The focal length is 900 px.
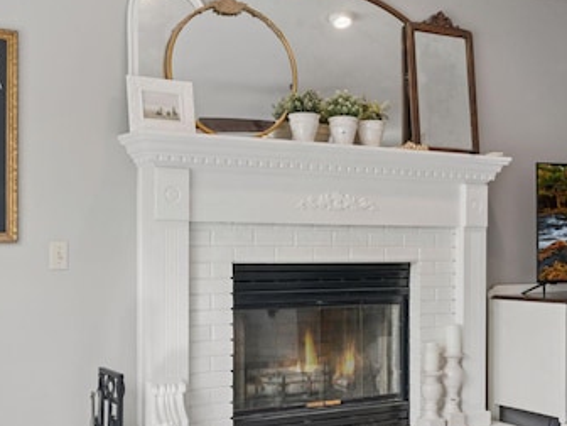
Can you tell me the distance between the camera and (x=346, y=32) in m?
4.13

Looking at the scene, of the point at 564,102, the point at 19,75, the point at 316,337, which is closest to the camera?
the point at 19,75

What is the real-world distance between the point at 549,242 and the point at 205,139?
2068 mm

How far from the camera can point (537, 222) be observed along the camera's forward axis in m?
4.64

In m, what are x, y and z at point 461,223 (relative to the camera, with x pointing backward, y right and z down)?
(-4.28, 0.85, 0.05)

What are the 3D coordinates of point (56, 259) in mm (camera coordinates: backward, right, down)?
(-3448, -858, 177)

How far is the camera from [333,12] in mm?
4087

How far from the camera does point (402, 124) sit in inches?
168

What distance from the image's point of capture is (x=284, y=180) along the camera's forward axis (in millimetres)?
3783

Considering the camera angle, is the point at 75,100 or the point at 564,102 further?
the point at 564,102

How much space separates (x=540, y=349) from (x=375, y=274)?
870mm

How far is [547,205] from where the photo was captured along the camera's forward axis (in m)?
4.61

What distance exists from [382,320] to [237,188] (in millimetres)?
1045

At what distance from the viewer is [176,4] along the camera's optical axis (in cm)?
371

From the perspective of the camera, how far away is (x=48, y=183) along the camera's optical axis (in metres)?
3.45

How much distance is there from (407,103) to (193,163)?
1249mm

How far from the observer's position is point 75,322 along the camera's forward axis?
3478 mm

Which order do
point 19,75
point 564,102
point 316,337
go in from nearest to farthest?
point 19,75
point 316,337
point 564,102

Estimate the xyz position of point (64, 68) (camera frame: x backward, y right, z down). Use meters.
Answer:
(-3.50, -0.83, -0.55)

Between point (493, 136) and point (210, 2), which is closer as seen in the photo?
point (210, 2)

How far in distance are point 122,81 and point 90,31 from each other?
0.22m

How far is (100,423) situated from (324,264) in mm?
1281

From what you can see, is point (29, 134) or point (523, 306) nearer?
point (29, 134)
